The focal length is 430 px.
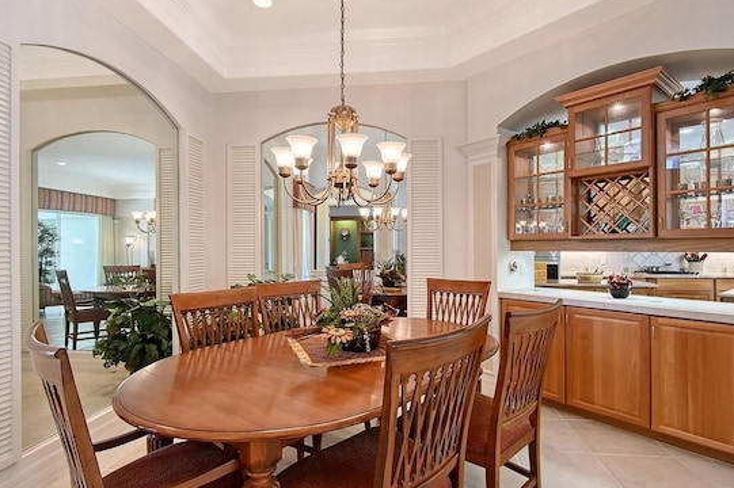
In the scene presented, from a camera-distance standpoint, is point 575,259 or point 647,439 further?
point 575,259

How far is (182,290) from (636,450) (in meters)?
3.67

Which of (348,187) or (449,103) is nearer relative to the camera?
(348,187)

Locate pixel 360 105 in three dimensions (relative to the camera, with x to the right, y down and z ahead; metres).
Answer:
(-0.07, -1.36, 4.20)

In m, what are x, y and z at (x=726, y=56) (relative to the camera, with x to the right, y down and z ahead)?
(2.27, -1.19, 2.73)

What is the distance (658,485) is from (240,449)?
2.30 meters

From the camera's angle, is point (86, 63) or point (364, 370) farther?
point (86, 63)

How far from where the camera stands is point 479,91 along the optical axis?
391cm

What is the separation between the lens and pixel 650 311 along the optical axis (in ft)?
9.07

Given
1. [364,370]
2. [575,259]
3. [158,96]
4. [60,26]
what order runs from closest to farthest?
[364,370], [60,26], [158,96], [575,259]

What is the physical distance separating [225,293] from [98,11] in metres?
2.07

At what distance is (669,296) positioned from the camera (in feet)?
17.1

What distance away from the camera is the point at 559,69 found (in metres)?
3.40

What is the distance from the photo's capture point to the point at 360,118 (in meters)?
4.19

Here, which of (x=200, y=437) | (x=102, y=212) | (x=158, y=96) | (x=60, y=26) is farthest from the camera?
(x=102, y=212)

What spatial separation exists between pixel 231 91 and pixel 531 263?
11.3 feet

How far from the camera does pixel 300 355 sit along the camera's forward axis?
2000 mm

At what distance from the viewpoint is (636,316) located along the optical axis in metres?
2.83

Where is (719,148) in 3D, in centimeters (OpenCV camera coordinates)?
(217, -59, 265)

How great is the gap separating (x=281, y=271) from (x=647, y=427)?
539cm

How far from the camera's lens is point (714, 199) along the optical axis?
2673mm

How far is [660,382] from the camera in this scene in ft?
8.93

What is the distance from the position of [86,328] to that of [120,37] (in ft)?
10.7
